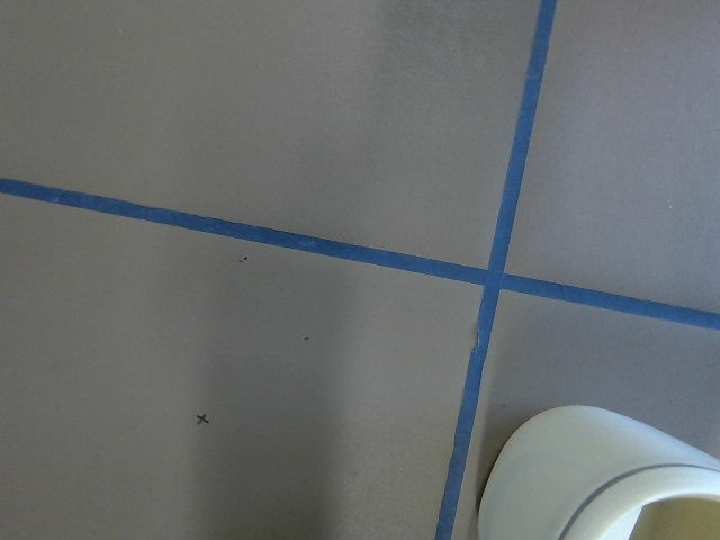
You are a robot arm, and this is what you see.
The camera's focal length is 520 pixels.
Q: does point x=584, y=515 exceed 9.7 centimetres in distance from the camera
(Y/N)
A: Y.
Q: Range to point x=231, y=69?
A: 33.5 centimetres.
Q: What's the camera depth reading for point x=98, y=131?
A: 33.8 centimetres.
